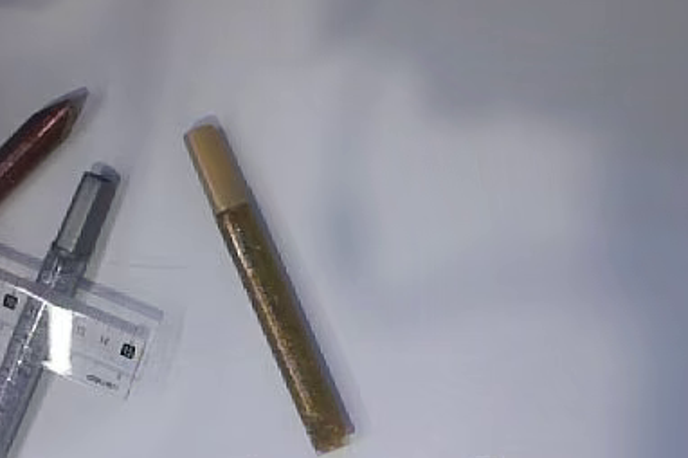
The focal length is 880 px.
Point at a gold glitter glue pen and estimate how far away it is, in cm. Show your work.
Pixel: (238, 217)
Endpoints: (200, 127), (337, 447)
Span in the image = sqrt((337 - 200)^2 + (447 - 127)^2) = 348 px
True span ≈ 12.8 cm
Depth = focal length * true span / span in the image = 880 * 12.8 / 348 = 32.4 cm
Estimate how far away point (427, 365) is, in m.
0.329
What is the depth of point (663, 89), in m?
0.305
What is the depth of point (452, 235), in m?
0.323
